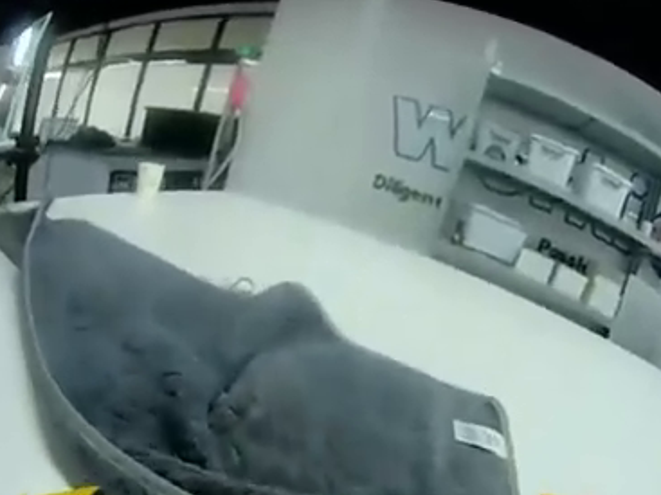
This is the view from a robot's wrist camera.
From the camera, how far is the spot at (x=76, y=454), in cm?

14.2

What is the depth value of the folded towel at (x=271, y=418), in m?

0.227

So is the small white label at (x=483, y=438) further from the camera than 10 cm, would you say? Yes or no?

yes

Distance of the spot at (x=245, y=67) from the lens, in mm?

2752

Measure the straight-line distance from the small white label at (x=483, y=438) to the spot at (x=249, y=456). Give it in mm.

194

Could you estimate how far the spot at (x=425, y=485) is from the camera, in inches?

7.8

